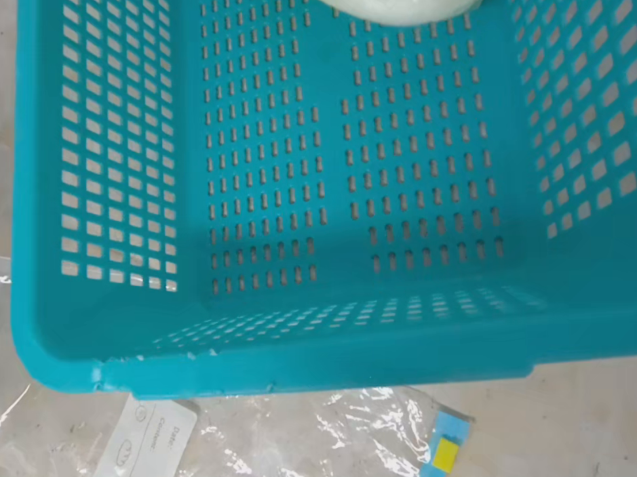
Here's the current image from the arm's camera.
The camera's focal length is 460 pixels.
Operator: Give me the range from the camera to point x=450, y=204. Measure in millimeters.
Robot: 240 millimeters.
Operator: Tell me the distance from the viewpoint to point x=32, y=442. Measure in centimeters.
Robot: 29.1 centimeters, roughly.
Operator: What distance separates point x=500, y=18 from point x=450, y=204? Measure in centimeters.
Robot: About 9.1 centimeters.
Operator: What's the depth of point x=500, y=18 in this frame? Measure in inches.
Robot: 9.8 inches.
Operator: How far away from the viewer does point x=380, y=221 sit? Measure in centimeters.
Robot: Close to 24.8 centimeters.
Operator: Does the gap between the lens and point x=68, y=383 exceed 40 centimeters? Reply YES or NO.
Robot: NO
